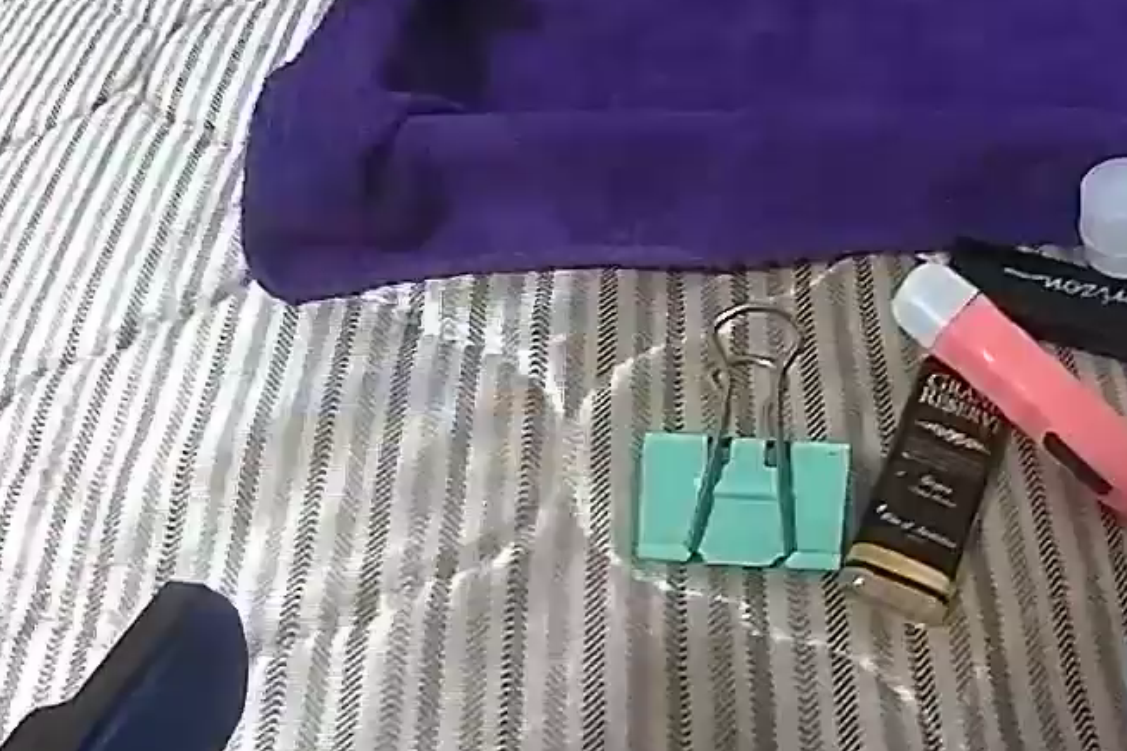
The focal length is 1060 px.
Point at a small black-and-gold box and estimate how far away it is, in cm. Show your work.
Location: (934, 491)
Endpoints: (878, 472), (979, 515)
Apparent size = sqrt((979 - 878)^2 + (515 - 472)^2) = 110 px
True size ≈ 2.3 cm
Depth = focal length * true size / apparent size = 1060 * 2.3 / 110 = 22.2 cm
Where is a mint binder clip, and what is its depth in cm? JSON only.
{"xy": [748, 494], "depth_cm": 20.9}
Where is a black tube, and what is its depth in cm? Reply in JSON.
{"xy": [1107, 301], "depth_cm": 24.4}
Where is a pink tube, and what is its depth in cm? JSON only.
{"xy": [1055, 413], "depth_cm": 21.6}
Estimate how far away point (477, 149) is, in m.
0.240
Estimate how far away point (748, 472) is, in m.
0.209
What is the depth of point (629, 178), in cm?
24.6
